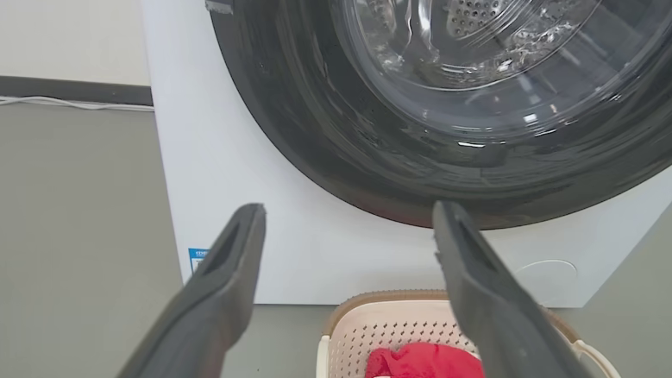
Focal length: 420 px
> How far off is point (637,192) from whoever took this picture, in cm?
49.0
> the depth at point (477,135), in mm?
404
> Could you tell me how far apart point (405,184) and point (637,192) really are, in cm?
30.5
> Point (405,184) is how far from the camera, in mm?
415
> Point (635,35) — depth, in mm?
349
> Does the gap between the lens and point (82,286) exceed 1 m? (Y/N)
N
